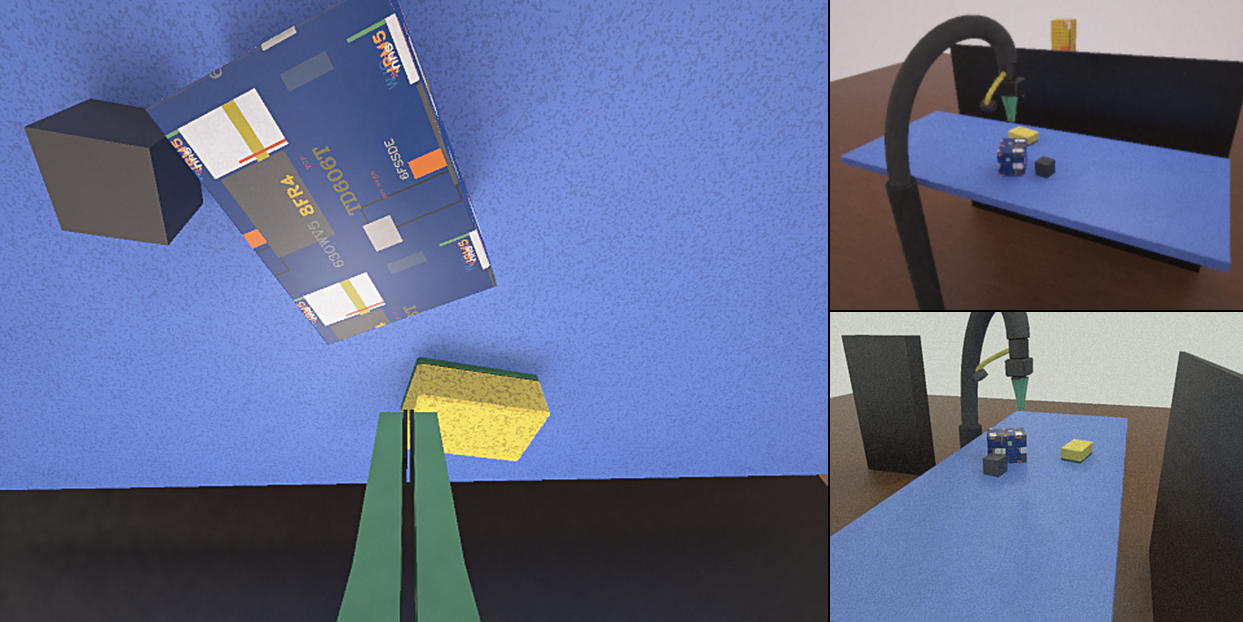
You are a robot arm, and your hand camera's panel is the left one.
What's the as-the-crow-flies distance from the cube located at (114,172) to the box located at (337,169)? [millimetres]
Answer:
109 mm
From where this photo was taken, how far away is the box located at (337,169)? [millimetres]
Answer:
147 mm
Determine whether the sponge located at (478,407) is positioned at a distance of less than 120 mm from the camera.
Answer:
no
What is the depth separation between the cube located at (114,172) and point (602,439), the farther of the two? [millimetres]
Answer:
215 mm
How far is it from point (602,439) over to the sponge located at (478,407)? [millimetres]
Answer:
170 mm
From this vantage point, how far off is point (464,516)? [millimetres]
Answer:
586 mm
point (777,452) further from lens than point (370,239)
Answer:
yes
